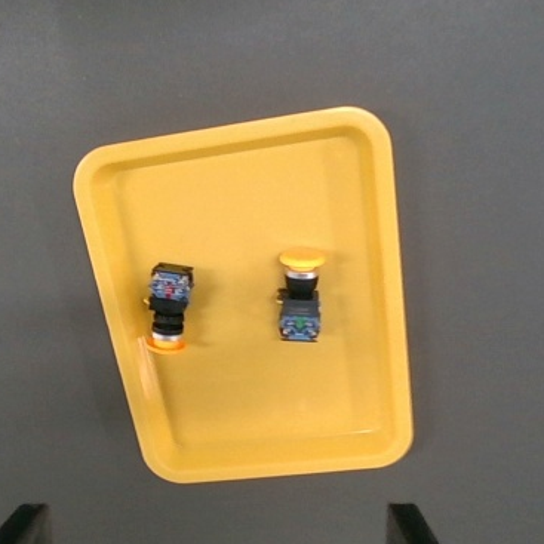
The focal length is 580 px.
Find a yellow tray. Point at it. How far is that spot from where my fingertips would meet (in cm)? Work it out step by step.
Where the fingertips would meet: pixel (207, 531), depth ≈ 16.4 cm
Yellow tray: pixel (243, 405), depth ≈ 57.3 cm
Ahead = object depth - fingertip depth = 57.3 - 16.4 = 40.9 cm
Right of the fingertips ≈ 0.9 cm
Down from the fingertips ≈ 2.3 cm
Straight-line distance = sqrt(ahead^2 + right^2 + down^2) = sqrt(40.9^2 + 0.9^2 + 2.3^2) = 41.0 cm
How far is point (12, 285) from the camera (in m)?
0.554
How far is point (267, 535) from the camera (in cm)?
62.9
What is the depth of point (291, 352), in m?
0.547
